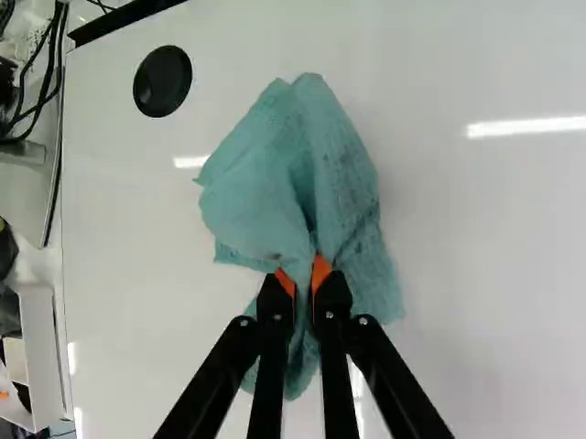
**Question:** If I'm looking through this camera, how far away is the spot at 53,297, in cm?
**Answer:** 38 centimeters

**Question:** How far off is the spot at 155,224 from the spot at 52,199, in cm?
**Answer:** 29 centimeters

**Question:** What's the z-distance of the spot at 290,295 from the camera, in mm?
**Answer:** 123 millimeters

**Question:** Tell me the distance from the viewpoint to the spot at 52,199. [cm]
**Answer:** 38 centimeters

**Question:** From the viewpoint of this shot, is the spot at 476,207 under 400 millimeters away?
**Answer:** yes

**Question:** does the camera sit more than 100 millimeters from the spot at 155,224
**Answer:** yes

